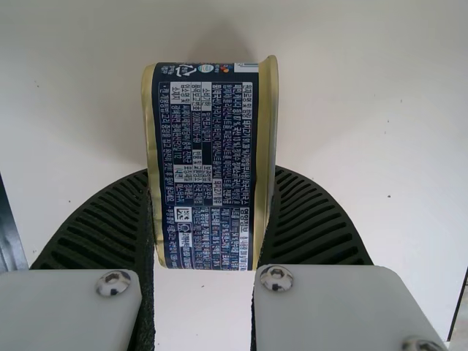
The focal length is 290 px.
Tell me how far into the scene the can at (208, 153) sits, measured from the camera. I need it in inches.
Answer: 4
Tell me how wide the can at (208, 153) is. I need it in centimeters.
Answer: 5
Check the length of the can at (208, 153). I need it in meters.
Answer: 0.08
